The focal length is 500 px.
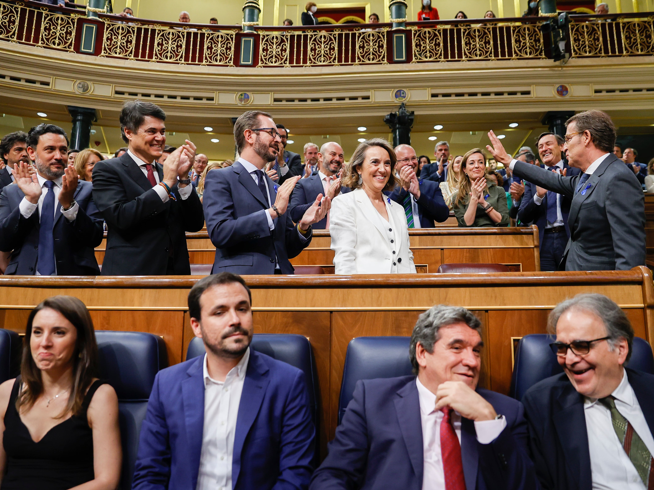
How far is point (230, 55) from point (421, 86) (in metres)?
2.95

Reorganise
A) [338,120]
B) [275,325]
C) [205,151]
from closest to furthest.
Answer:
[275,325] < [338,120] < [205,151]

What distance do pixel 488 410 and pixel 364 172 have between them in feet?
3.97

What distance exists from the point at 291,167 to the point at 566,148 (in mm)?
3346

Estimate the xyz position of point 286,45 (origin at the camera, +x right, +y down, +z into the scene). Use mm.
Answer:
(-627, -3083, 7754)

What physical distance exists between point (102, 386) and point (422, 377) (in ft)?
2.87

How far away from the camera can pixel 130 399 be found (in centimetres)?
149

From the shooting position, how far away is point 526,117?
7505 millimetres

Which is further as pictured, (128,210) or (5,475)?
(128,210)

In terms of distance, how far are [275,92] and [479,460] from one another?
7.17 metres

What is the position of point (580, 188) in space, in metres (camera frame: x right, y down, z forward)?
(1.03, -0.23, 2.02)

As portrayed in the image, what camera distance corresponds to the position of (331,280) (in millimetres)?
1670

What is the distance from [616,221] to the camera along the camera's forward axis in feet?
5.92

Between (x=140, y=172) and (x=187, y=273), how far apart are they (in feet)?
1.50

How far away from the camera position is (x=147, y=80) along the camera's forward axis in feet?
24.6

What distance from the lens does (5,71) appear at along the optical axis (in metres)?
7.04

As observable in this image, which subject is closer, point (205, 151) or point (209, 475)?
point (209, 475)

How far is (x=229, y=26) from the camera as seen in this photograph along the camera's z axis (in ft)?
25.3

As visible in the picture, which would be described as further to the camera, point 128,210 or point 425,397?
point 128,210

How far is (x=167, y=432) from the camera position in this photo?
1.34 meters

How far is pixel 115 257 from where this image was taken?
1971mm

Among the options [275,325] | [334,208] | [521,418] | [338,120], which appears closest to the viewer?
[521,418]

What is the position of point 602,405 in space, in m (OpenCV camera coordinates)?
(0.71, 0.41, 1.27)
